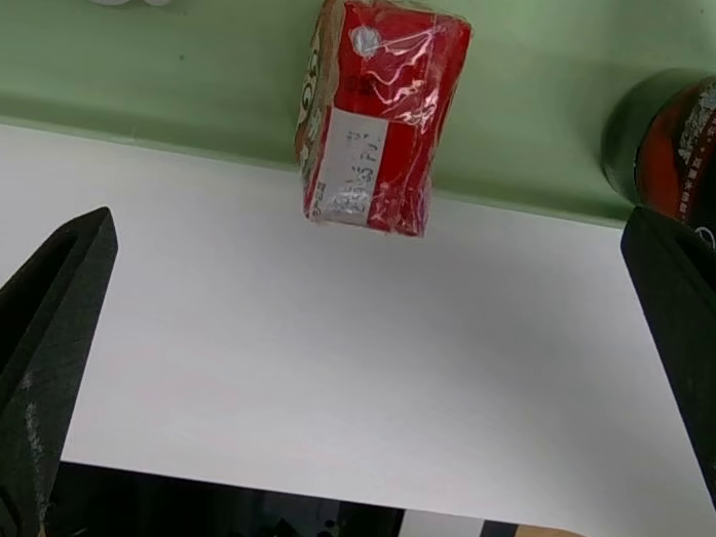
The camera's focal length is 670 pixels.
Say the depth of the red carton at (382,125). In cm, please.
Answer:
13.3 centimeters
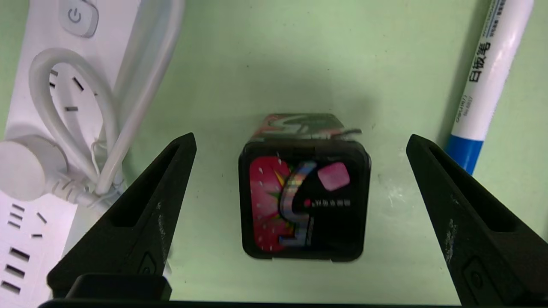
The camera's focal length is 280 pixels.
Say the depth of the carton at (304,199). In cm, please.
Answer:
8.7 centimeters
